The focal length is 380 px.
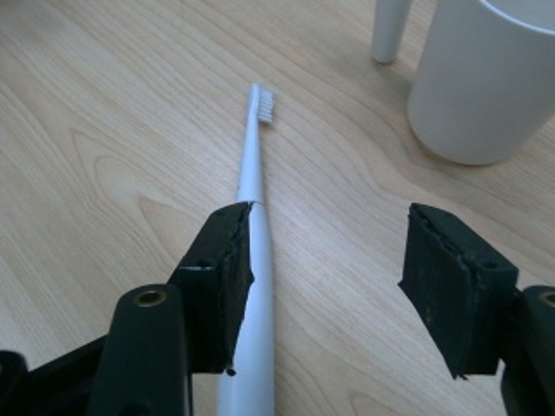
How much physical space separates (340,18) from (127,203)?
18.7 cm

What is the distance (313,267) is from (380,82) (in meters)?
0.13

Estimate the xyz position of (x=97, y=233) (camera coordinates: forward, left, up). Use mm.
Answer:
(216, 100, -14)

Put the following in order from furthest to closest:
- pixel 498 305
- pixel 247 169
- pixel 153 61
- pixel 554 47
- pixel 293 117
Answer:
pixel 153 61, pixel 293 117, pixel 247 169, pixel 554 47, pixel 498 305

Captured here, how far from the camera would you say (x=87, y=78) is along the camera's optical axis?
0.855ft

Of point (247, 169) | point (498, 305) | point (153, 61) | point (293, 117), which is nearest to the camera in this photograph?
point (498, 305)

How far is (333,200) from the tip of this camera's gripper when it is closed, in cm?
9.9

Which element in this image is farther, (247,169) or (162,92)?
(162,92)

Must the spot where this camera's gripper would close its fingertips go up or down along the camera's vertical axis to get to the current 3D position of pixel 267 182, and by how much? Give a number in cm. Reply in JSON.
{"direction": "up", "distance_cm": 2.1}

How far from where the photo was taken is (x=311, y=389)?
17.4 cm

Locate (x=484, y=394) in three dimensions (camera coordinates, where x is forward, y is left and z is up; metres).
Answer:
(0.165, -0.094, -0.085)

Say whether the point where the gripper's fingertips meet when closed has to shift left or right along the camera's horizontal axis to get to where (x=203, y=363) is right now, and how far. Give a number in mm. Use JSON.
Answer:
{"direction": "left", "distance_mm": 29}

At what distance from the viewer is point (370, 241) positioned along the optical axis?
19.7 centimetres

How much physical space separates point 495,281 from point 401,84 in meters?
0.19

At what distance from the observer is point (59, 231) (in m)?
0.22

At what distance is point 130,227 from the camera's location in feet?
0.71

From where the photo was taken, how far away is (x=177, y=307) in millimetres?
65

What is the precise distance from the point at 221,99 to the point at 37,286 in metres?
0.15

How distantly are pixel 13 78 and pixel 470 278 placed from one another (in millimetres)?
313

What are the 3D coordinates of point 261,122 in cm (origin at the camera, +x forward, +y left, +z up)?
(23.1, 1.0, 5.2)

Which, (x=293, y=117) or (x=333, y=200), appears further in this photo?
(x=293, y=117)

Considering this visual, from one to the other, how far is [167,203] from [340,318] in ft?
0.38

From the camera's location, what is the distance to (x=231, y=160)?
0.23 m

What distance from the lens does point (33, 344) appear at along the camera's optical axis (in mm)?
196

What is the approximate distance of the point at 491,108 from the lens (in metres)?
0.16

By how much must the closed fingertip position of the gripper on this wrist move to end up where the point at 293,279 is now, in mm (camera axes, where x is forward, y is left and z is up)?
(83, 6, -31)
